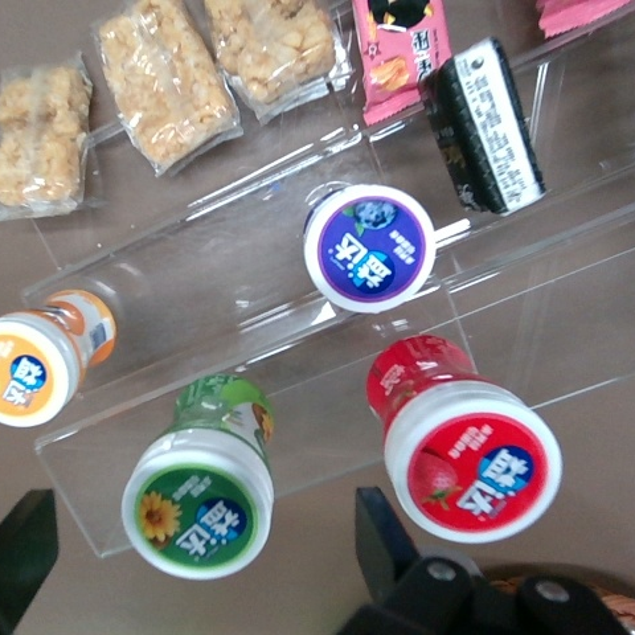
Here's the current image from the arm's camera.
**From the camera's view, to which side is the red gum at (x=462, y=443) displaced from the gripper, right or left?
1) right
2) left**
1

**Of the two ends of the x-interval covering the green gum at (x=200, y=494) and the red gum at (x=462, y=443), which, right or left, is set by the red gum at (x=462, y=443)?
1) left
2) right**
2

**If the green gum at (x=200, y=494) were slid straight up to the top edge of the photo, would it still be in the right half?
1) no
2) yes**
1

